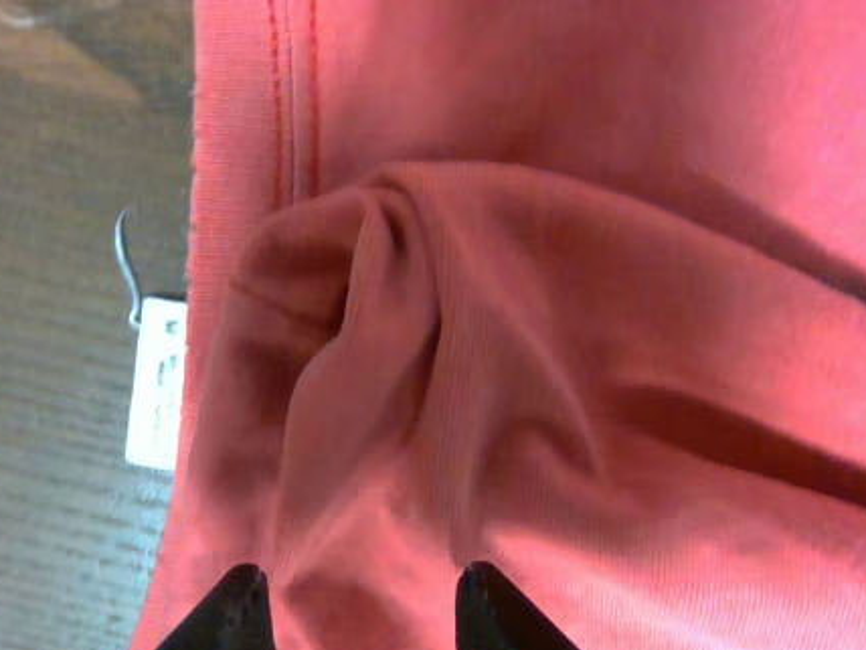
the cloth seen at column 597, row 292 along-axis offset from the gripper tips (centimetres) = 3.4
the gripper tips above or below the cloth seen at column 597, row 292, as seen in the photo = below
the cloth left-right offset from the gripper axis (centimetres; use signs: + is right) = 4.0
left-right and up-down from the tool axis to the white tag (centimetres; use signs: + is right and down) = -3.6, -2.4
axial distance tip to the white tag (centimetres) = 4.0
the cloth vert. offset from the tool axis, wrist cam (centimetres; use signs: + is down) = -3.5
